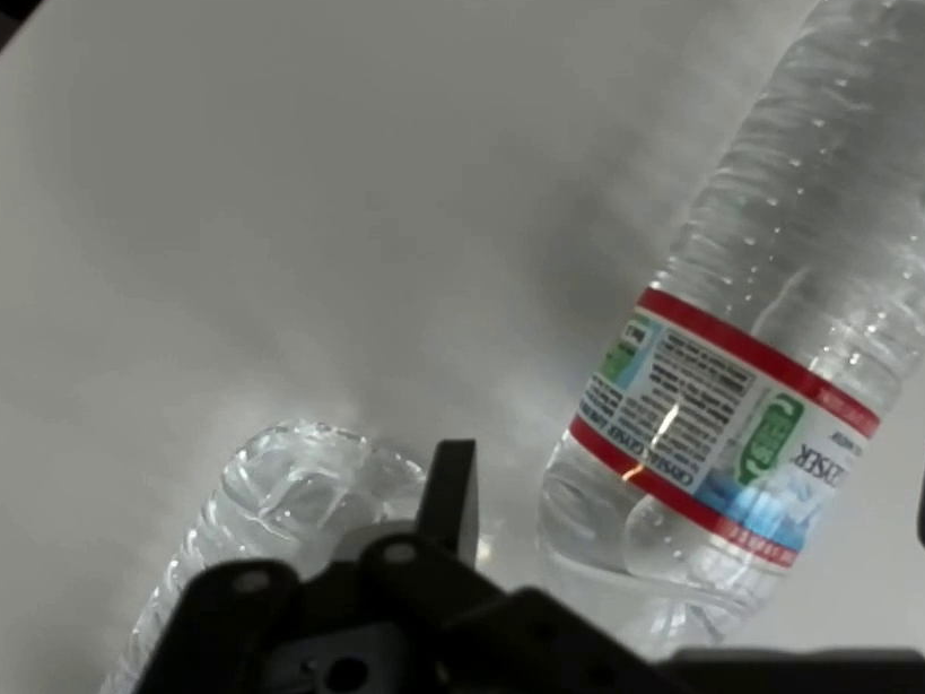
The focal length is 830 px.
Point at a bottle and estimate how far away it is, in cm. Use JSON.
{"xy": [866, 187], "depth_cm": 18.1}
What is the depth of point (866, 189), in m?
0.181
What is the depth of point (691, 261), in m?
0.191
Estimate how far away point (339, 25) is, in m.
0.234
